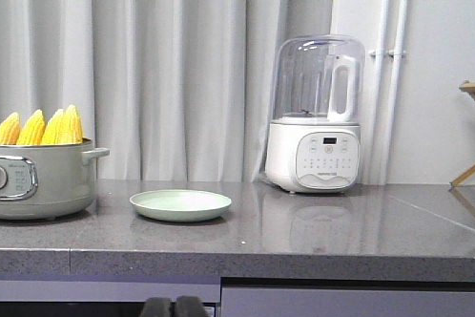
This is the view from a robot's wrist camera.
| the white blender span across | 0.228 m. |
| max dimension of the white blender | 0.358 m. |
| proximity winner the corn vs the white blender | The corn. |
